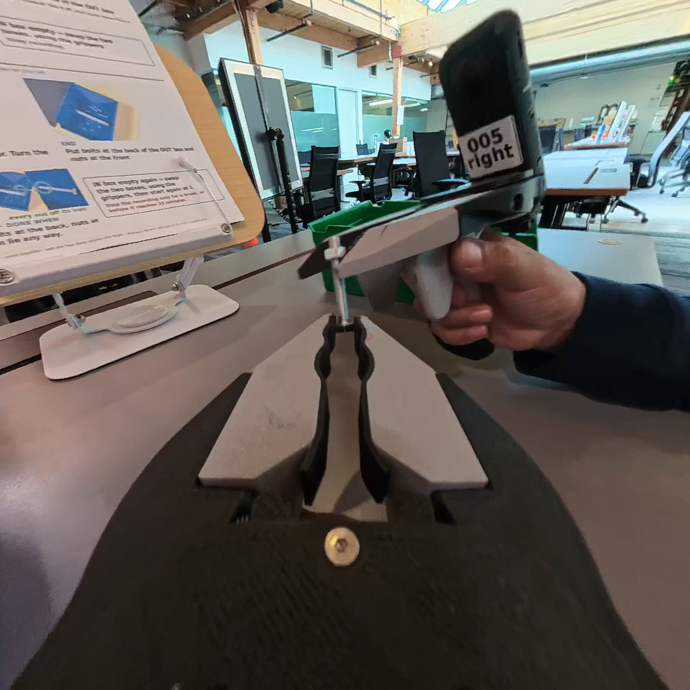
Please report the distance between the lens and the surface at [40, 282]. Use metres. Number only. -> 0.241
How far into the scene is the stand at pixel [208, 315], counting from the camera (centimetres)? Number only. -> 41.2
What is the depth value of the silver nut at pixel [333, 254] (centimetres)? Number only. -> 13.5
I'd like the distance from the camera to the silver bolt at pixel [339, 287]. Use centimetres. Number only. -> 13.5
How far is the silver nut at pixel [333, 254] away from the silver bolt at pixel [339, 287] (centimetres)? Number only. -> 1.6
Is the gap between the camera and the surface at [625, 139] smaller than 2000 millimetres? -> no
